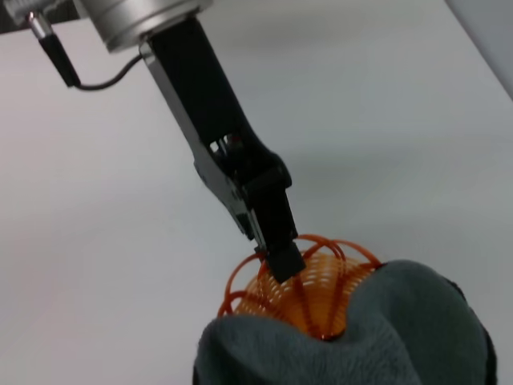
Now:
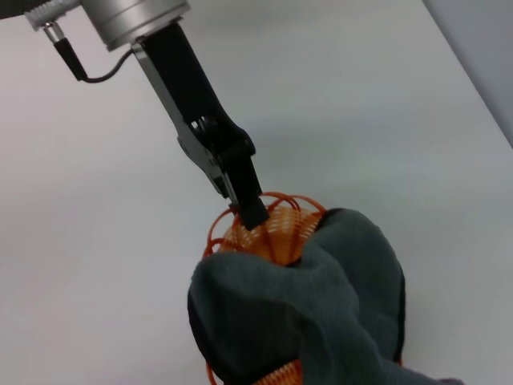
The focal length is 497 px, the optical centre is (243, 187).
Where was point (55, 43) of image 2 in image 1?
[41, 40]
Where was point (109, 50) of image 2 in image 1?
[109, 50]
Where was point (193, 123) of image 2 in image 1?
[213, 144]
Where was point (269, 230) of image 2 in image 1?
[305, 283]
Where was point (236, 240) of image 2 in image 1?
[263, 293]
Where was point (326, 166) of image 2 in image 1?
[366, 203]
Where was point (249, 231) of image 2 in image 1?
[279, 283]
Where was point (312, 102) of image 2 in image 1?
[350, 130]
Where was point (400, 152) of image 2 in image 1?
[453, 189]
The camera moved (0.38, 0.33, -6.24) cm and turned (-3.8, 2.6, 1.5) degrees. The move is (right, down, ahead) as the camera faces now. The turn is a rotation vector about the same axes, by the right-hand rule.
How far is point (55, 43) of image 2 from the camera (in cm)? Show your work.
Match in image 1: (41, 40)
Lens distortion: small
With the camera's turn undone = (41, 40) rotated by (3.8, -2.6, -1.5) degrees = (5, 6)
Parallax in x = 5 - 55 = -50 px
Pixels from centre = 5 - 243 = -238 px
Depth = (focal length * move right - pixels from centre * move ahead) / parallax = (497 * 0.38 - (-238) * (-6.24)) / (-50) = (188.86 - 1485.12) / (-50) = -1296.26 / (-50) = 25.9 cm
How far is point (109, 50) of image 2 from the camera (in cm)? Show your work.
Match in image 1: (109, 50)
Lens distortion: small
With the camera's turn undone = (109, 50) rotated by (3.8, -2.6, -1.5) degrees = (77, 16)
Parallax in y = 16 - 50 = -34 px
Pixels from centre = 16 - 187 = -171 px
Depth = (focal length * move down - pixels from centre * move ahead) / parallax = (497 * 0.33 - (-171) * (-6.24)) / (-34) = (164.01 - 1067.04) / (-34) = -903.03 / (-34) = 26.6 cm
